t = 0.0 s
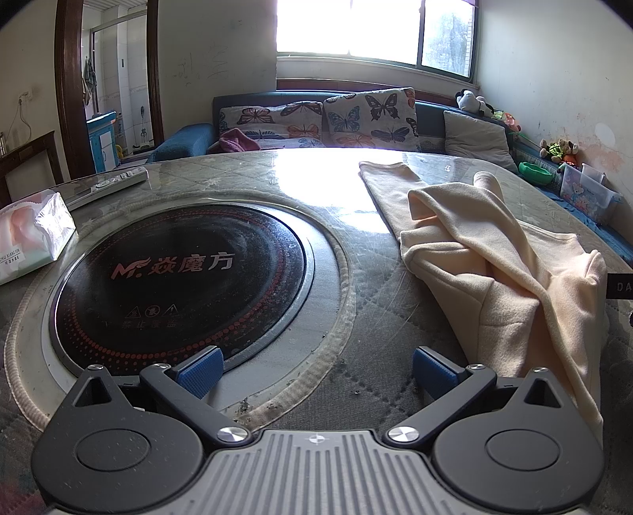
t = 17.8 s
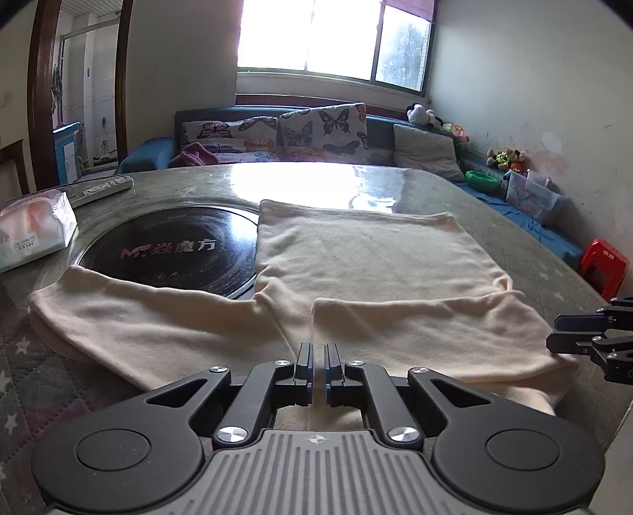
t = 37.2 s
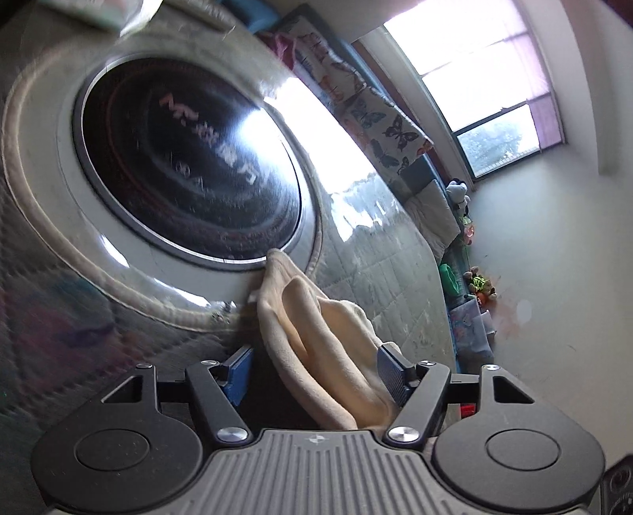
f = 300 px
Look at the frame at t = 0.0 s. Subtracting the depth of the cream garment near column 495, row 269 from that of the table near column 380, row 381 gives -22 mm.
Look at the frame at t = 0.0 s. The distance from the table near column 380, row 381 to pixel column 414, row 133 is 1950 mm.
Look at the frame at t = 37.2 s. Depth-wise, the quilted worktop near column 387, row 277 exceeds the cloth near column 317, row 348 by 252 mm.
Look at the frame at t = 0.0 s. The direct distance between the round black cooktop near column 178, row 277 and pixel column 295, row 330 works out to 108 mm.
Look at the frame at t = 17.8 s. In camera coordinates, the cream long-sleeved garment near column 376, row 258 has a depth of 303 mm.
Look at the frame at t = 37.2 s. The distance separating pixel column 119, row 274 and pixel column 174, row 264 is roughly 38 mm.
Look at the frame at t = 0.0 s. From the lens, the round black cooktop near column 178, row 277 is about 215 mm away.
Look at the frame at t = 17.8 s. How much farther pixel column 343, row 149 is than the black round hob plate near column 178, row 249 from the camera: 1552 mm.
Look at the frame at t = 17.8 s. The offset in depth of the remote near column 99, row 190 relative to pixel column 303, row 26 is -1597 mm.
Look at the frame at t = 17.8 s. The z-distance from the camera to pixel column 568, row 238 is 1449 mm.
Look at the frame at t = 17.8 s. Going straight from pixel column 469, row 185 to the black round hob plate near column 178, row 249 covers 2218 mm.
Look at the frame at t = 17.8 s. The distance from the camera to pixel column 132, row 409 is 62 mm.
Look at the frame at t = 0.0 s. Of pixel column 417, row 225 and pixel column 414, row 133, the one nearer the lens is pixel column 417, row 225.
